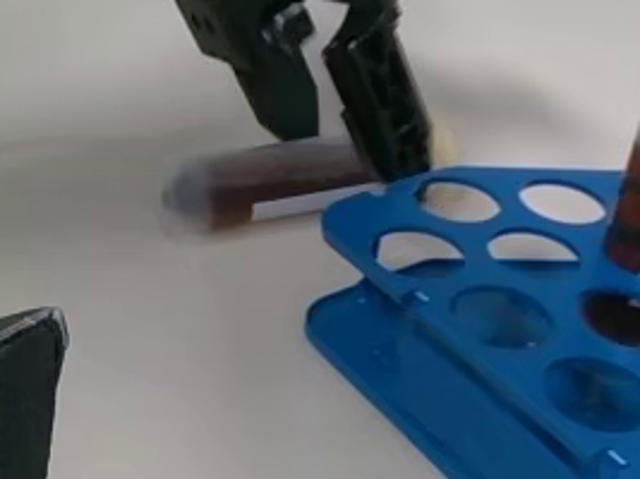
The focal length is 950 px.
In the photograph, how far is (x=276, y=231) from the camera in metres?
0.356

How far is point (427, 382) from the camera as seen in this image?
260 millimetres

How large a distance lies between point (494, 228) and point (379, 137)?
6.0cm

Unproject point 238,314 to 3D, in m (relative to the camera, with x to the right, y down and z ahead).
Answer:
(-0.027, 0.025, 0.315)

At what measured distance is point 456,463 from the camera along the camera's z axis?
10.19 inches

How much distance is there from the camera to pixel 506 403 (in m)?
0.240

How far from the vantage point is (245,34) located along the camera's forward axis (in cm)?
32.1

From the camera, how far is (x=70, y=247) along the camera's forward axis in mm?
333

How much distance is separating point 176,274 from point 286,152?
0.063m

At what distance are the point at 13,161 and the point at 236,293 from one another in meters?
0.116

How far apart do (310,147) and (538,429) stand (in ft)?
0.526

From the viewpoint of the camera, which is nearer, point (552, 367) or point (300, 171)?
point (552, 367)

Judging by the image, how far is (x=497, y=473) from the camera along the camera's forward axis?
0.248 m

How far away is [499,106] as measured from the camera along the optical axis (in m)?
0.462

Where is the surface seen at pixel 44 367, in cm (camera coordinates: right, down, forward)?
(-2.8, 1.3, 9.5)

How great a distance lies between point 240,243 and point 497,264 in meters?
0.107

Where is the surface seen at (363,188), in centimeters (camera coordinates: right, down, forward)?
(1.6, -1.9, 35.6)

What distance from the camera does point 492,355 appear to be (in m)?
0.241

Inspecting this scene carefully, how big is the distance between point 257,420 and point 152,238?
0.094 metres
